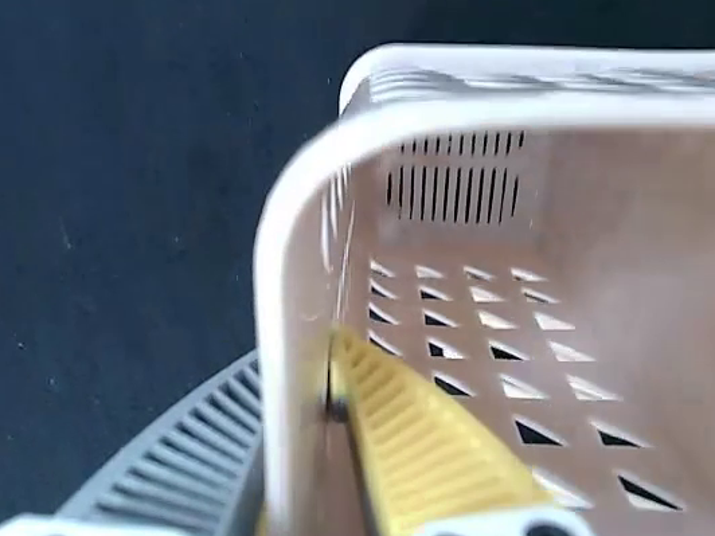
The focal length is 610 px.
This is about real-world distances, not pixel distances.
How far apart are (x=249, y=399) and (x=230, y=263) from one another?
12.5 centimetres

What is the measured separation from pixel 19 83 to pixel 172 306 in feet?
0.302

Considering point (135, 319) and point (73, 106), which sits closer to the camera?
point (73, 106)

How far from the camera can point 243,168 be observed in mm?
211

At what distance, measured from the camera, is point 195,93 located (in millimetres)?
203

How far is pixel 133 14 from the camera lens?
0.636ft

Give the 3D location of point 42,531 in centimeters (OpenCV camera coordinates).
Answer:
(-3.8, 3.1, 7.4)

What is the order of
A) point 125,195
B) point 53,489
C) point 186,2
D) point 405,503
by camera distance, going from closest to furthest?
point 405,503, point 186,2, point 125,195, point 53,489

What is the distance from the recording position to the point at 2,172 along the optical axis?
21.1 centimetres

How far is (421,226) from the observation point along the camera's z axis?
0.209m

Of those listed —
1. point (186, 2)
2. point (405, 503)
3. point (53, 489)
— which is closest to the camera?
point (405, 503)

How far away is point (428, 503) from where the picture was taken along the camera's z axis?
84mm

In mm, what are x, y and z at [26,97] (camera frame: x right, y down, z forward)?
(-111, -57, 203)

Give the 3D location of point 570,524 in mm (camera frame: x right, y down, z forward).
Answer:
(26, 31, 76)

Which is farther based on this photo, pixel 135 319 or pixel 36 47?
pixel 135 319

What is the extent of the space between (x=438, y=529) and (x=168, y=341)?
17.7 cm

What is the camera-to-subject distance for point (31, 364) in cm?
23.7

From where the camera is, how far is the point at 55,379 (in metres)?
0.239

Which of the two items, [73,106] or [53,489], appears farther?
[53,489]

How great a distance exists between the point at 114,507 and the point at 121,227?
0.503ft

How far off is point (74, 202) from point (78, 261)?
22mm

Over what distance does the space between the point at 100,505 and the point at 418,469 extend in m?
0.044

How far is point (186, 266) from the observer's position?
223 mm
